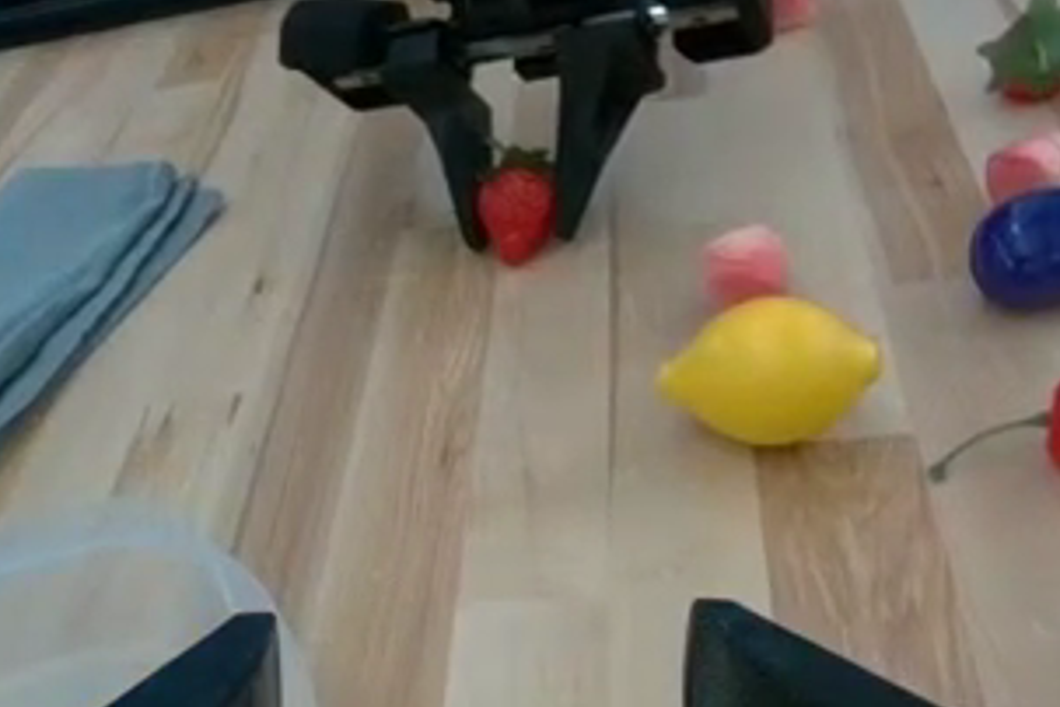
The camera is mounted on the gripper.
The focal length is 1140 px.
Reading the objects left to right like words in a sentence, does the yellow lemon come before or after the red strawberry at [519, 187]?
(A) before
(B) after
B
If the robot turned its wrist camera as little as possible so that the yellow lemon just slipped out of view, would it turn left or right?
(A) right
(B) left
B
